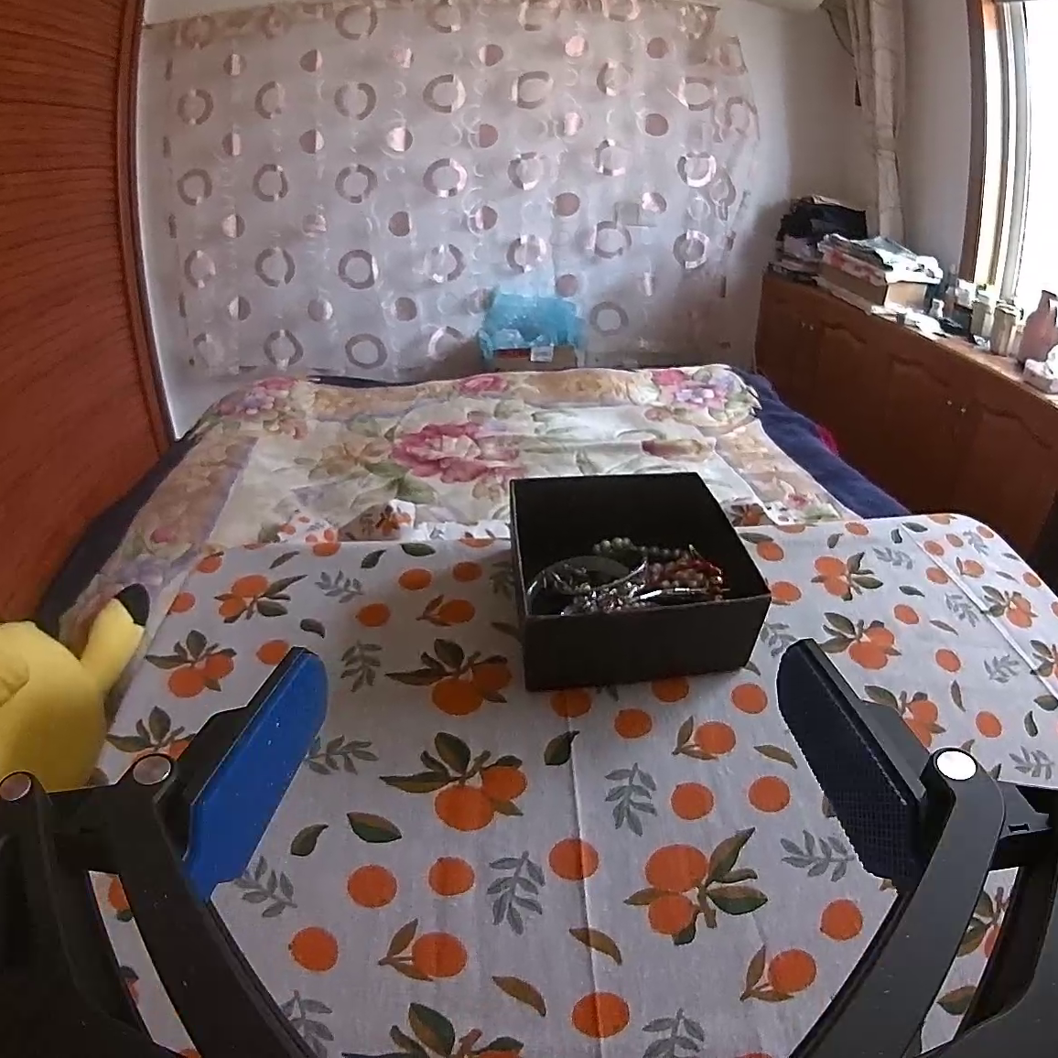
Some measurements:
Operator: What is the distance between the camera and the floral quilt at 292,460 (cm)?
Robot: 107.4 centimetres.
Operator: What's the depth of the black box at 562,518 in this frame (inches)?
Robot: 14.5 inches.
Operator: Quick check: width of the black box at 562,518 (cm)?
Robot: 14.3 centimetres.
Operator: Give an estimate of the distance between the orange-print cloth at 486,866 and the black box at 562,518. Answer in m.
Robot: 0.222 metres.
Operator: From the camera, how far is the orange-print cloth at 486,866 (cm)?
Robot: 20.0 centimetres.
